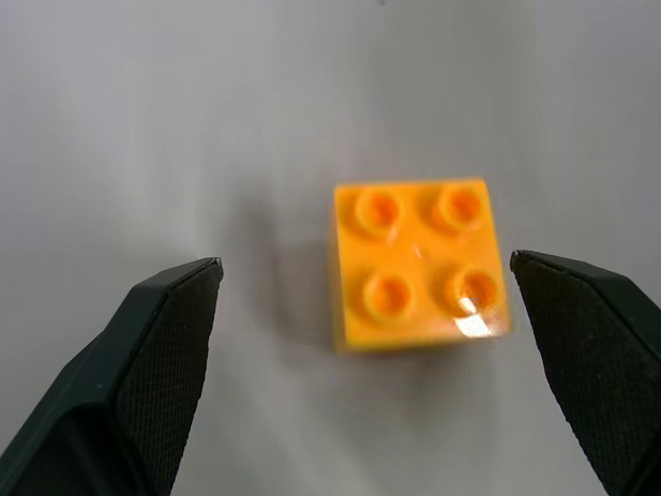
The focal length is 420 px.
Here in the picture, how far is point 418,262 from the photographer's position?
90 millimetres

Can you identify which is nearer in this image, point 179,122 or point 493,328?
point 493,328

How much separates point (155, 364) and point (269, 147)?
7.5 centimetres

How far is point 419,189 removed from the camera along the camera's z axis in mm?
94

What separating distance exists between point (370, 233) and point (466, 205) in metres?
0.023

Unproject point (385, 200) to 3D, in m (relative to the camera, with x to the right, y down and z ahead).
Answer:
(0.012, -0.010, 0.093)

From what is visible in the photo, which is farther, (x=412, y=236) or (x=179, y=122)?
(x=179, y=122)

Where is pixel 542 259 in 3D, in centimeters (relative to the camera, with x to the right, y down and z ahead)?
(4.5, 0.2, 8.9)

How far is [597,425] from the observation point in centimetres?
7.0

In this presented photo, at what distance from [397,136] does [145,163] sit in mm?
73

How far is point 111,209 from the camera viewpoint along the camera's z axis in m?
0.114

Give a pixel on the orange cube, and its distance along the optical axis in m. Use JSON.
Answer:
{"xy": [417, 262], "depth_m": 0.090}

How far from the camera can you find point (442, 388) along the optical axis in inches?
4.03

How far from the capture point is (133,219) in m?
0.113

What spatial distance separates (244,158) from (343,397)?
0.070 metres

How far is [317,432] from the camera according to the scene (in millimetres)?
101

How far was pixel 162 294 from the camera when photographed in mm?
71

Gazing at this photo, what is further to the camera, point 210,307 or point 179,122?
point 179,122
